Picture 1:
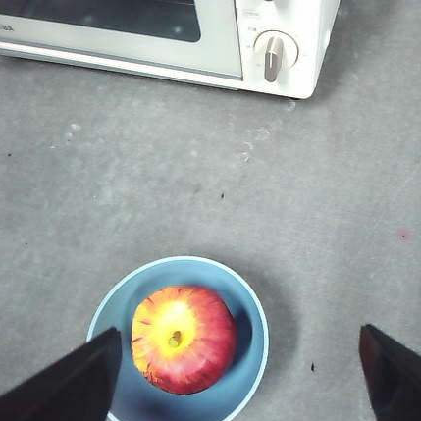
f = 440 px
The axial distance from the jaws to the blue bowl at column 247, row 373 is 14.4 cm.
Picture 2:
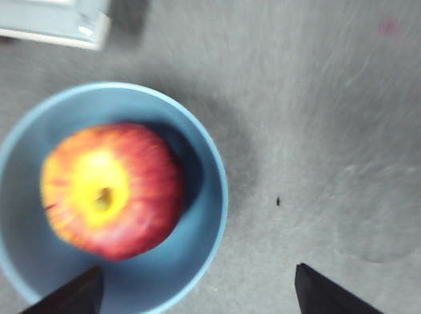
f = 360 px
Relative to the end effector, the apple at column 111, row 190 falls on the left.
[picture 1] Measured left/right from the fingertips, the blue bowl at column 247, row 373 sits 0.4 cm right.
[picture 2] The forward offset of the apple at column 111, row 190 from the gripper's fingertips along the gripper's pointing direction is 5.5 cm.
